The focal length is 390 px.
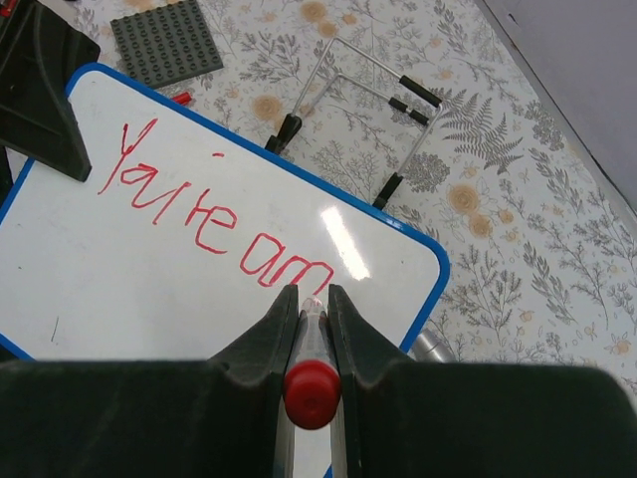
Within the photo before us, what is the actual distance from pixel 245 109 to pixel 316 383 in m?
0.513

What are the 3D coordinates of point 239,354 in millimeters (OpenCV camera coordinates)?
(-17, 24, 85)

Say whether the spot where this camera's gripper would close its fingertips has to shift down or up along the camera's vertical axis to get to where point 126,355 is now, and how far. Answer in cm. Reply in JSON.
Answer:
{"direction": "down", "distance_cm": 5.6}

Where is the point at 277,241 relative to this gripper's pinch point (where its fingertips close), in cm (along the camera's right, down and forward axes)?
(-2.5, -2.0, 9.9)

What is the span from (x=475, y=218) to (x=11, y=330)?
481 mm

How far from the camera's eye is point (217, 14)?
22.62 inches

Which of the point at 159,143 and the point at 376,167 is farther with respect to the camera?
the point at 376,167

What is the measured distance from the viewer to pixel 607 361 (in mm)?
450

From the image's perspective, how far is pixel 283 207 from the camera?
0.249 metres

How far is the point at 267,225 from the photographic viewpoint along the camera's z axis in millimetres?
250

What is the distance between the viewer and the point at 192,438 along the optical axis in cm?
3.6

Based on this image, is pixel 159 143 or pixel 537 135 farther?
pixel 537 135

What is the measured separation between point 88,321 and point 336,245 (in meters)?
0.179

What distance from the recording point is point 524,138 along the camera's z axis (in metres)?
0.533

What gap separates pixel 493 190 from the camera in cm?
50.8

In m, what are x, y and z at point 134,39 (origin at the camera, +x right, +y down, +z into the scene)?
(-0.261, -0.289, 0.549)

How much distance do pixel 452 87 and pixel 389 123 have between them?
4.46 inches

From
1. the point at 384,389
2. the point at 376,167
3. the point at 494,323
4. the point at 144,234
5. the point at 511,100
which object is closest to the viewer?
the point at 384,389

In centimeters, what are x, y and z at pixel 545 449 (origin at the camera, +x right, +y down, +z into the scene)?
(1.8, 1.6, 3.0)

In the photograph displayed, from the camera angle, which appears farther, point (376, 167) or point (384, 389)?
point (376, 167)

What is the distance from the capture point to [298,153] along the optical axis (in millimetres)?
513

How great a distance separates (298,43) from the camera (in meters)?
0.564

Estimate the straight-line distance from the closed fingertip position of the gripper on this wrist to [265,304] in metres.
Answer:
0.104

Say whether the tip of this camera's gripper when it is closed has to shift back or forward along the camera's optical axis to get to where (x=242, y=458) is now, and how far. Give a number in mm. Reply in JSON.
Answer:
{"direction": "back", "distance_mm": 94}

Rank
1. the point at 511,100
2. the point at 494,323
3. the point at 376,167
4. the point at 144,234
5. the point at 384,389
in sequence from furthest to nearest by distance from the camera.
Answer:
the point at 511,100 → the point at 376,167 → the point at 494,323 → the point at 144,234 → the point at 384,389

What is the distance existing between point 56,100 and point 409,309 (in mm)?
276

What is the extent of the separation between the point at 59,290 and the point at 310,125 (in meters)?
0.361
